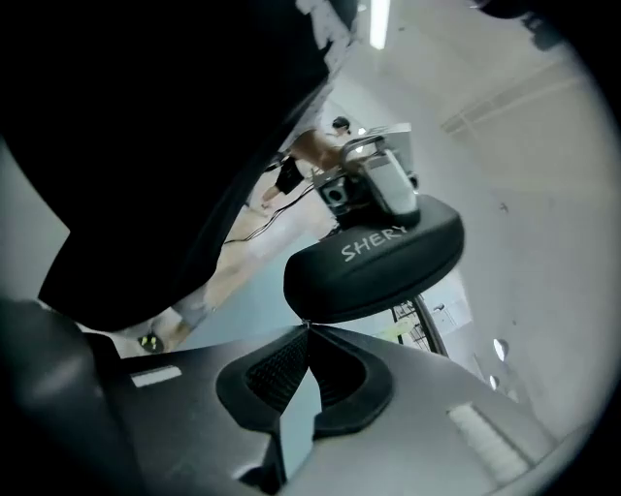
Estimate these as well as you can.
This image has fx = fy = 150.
<question>I want to know how far the surface at column 415, row 341 is from the camera. Answer in feet.</question>
<answer>approximately 13.2 ft</answer>
<question>What's the range from the camera to the surface at column 381, row 143? Answer in feet.</question>
<answer>approximately 0.4 ft</answer>
<question>Camera-wise, the surface at column 332, row 202 or the surface at column 435, row 166, which is closer?</question>
<answer>the surface at column 332, row 202</answer>
<question>What's the depth of the surface at column 276, row 324 in this frame? Answer in feet.</question>
<answer>approximately 1.1 ft</answer>
<question>Estimate depth: the surface at column 434, row 160. Answer in feet.</question>
<answer>approximately 6.9 ft</answer>
<question>How far would I have to move to get from the surface at column 435, row 166 to the surface at column 381, row 143 in a straight line? Answer in feet.</question>
<answer>approximately 11.6 ft</answer>
<question>how far away is the surface at column 428, row 145 from the camera in this shot
Answer in feet.</question>
<answer>approximately 6.7 ft</answer>
